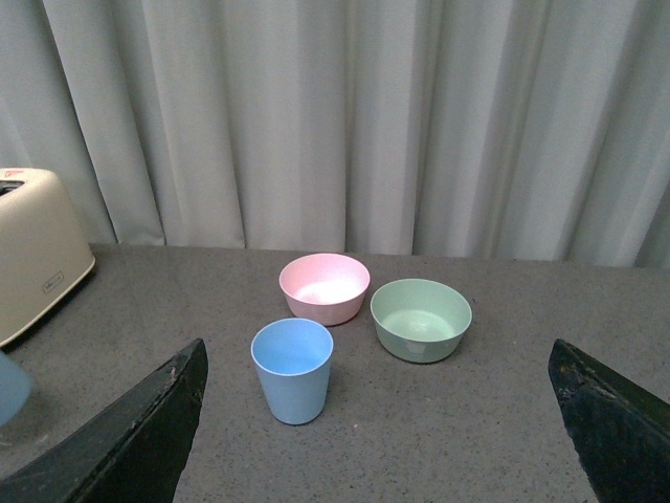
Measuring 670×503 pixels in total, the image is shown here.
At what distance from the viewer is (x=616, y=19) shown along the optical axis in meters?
0.497

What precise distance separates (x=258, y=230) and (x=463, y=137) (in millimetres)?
350

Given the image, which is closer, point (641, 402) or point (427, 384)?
point (641, 402)

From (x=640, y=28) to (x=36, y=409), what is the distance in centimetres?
82.1

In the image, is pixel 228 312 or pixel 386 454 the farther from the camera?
pixel 228 312

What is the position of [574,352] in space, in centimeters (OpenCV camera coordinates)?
(5.3, 2.1, 9.1)

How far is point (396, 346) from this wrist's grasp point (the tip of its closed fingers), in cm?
37.5

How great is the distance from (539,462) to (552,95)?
1.553 feet

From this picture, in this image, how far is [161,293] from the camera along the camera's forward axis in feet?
1.932

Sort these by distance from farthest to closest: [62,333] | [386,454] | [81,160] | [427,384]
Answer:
1. [81,160]
2. [62,333]
3. [427,384]
4. [386,454]

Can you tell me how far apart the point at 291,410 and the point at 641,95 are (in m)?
0.605

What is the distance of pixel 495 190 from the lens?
25.80 inches

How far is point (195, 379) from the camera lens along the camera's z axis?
0.091m

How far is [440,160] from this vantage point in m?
0.639

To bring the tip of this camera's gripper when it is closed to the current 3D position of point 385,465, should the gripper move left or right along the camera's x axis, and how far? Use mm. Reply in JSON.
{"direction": "right", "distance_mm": 36}

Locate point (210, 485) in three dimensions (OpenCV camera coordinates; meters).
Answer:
(-0.105, 0.193, 0.348)

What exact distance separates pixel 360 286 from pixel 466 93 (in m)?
0.305

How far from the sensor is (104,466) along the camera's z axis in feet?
0.205

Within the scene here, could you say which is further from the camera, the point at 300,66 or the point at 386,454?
the point at 300,66

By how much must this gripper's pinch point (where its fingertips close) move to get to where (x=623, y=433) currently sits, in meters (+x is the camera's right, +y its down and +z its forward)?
(0.046, 0.010, -0.024)

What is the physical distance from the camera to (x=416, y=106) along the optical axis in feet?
1.837

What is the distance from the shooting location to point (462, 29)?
54.0 centimetres

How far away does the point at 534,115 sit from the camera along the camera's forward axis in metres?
0.601

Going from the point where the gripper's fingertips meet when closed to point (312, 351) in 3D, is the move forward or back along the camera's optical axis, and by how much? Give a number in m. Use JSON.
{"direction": "forward", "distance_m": 0.318}

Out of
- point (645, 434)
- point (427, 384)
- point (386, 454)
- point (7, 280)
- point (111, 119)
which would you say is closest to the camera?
point (645, 434)

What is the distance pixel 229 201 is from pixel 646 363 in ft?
1.931

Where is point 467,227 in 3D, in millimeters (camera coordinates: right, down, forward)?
(210, -46, 663)
